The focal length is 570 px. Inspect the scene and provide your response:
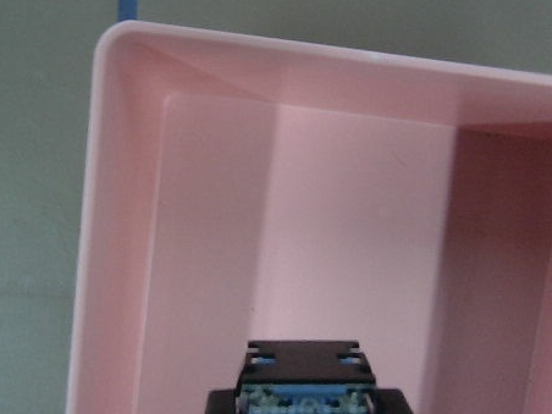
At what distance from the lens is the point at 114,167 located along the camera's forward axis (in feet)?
0.739

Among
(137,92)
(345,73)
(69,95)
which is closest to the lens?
(345,73)

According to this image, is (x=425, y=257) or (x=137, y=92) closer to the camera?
(x=137, y=92)

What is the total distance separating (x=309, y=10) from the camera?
0.984 ft

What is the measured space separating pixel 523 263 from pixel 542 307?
1.07 inches

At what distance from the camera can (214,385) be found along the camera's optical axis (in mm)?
309

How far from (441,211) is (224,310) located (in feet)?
0.423

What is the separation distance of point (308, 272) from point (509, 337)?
0.385 ft

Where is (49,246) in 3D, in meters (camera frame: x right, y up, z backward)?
(-0.122, -0.021, -0.302)

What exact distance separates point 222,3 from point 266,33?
1.09 inches

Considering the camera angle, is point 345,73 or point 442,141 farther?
point 442,141

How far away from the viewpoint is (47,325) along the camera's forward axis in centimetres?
30.4

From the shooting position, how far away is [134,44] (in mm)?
209

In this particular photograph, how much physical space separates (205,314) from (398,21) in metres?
0.187

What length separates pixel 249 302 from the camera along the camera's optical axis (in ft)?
1.007

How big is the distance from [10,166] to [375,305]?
8.26 inches

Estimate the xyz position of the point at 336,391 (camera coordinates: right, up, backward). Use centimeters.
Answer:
(1.5, -4.5, -13.7)

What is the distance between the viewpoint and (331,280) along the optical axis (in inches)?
12.14

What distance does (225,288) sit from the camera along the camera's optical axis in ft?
1.003

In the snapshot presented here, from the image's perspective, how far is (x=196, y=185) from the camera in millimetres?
302

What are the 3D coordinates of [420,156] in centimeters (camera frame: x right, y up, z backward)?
(7.7, 2.7, -30.6)

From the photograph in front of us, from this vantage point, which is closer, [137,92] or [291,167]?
[137,92]

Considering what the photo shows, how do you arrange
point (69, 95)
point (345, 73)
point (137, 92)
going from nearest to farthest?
1. point (345, 73)
2. point (137, 92)
3. point (69, 95)
